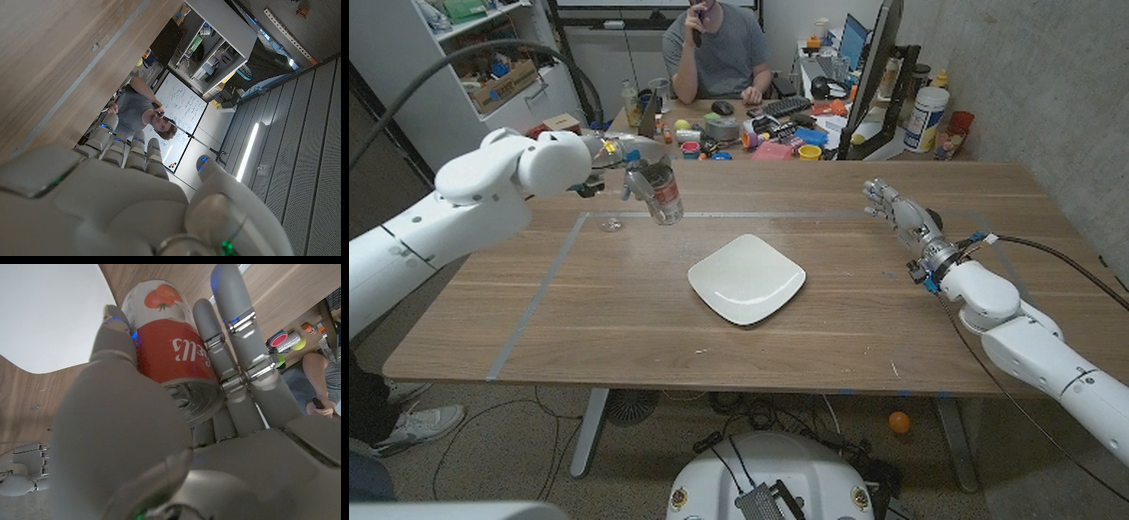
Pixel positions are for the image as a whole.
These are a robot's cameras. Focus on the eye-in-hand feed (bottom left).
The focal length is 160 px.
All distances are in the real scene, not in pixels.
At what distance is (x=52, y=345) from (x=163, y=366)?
1.015ft

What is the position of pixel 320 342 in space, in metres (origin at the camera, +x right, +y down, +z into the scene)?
(0.869, -0.267, 0.860)

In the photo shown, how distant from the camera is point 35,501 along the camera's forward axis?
28.98 inches

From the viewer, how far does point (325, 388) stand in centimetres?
78.4

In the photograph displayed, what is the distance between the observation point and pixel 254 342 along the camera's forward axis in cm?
8.7

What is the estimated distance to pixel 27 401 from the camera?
445 mm

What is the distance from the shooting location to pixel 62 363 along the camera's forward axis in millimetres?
343

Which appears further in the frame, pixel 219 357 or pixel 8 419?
pixel 8 419

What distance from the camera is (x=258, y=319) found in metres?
0.398

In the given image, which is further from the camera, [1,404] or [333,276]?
[1,404]

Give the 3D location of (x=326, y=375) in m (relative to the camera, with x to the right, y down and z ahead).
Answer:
(1.008, -0.099, 0.939)

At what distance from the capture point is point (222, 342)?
10.6 centimetres

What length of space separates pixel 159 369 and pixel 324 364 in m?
1.243

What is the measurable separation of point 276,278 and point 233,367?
1.112 ft

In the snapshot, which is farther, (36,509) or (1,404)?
(36,509)

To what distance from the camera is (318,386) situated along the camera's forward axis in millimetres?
809

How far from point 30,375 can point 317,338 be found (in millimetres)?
1240
